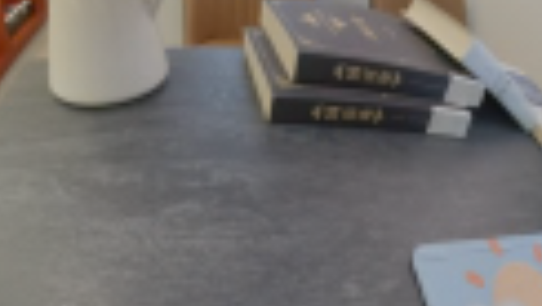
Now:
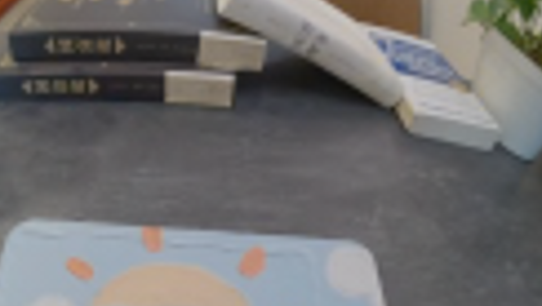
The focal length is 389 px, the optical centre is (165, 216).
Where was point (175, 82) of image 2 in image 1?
[437, 116]
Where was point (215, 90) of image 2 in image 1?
[458, 124]
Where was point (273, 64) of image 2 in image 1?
hidden
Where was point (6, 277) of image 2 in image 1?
[436, 303]
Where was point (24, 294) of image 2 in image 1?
out of view
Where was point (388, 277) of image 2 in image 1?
out of view
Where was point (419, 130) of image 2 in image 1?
out of view
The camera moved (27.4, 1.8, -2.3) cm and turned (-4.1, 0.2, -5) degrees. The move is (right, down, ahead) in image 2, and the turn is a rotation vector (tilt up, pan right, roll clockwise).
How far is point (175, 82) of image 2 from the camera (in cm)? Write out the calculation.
Match in image 1: (437, 116)
Lens distortion: too large to triangulate
Estimated depth ≈ 32.9 cm
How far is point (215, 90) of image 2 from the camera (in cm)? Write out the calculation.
Match in image 1: (458, 124)
Lens distortion: too large to triangulate
Estimated depth ≈ 33.2 cm
